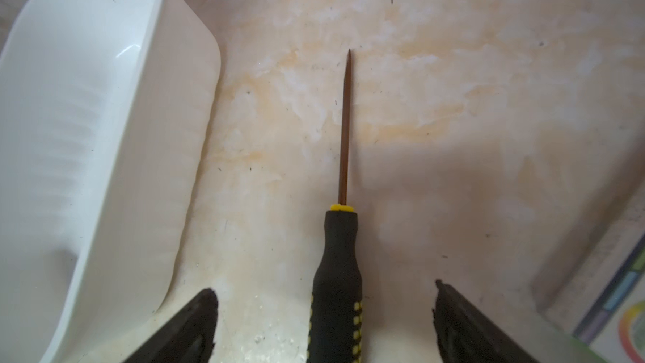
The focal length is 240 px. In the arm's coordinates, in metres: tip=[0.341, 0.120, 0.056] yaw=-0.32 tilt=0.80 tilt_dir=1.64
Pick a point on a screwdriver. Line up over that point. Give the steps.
Screwdriver: pixel (337, 250)
Where the gripper would land: (339, 294)
Gap right in the image ≈ -0.002 m
Gap up in the image ≈ 0.018 m
Image right, in the arm's axes = (cos(yaw), sin(yaw)) = (cos(-0.32), sin(-0.32)) = (0.949, -0.315)
Image up, in the arm's axes = (-sin(yaw), cos(yaw)) = (0.315, 0.949)
Move = gap right × image right + gap up × image up = -0.002 × (0.949, -0.315) + 0.018 × (0.315, 0.949) = (0.004, 0.018) m
Target = tip + move = (0.341, 0.120) + (0.004, 0.018) = (0.345, 0.138) m
Length of the move = √(0.004² + 0.018²) = 0.018 m
Lined up already (within 0.02 m)? 0.018 < 0.02, so yes
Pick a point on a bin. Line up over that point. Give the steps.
Bin: pixel (184, 145)
Where the gripper would land: (339, 294)
Gap right in the image ≈ -0.103 m
Gap up in the image ≈ 0.081 m
Image right, in the arm's axes = (cos(yaw), sin(yaw)) = (cos(-0.32), sin(-0.32)) = (0.949, -0.315)
Image up, in the arm's axes = (-sin(yaw), cos(yaw)) = (0.315, 0.949)
Move = gap right × image right + gap up × image up = -0.103 × (0.949, -0.315) + 0.081 × (0.315, 0.949) = (-0.072, 0.109) m
Target = tip + move = (0.341, 0.120) + (-0.072, 0.109) = (0.269, 0.229) m
Length of the move = √((-0.072)² + 0.109²) = 0.131 m
Lined up already (within 0.02 m)? 0.131 ≥ 0.02, so no
